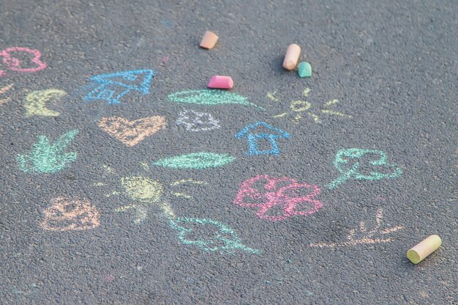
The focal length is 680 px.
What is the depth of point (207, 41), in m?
4.668
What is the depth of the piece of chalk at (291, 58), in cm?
454.3
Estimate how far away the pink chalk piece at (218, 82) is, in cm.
433.2
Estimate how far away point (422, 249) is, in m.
3.373
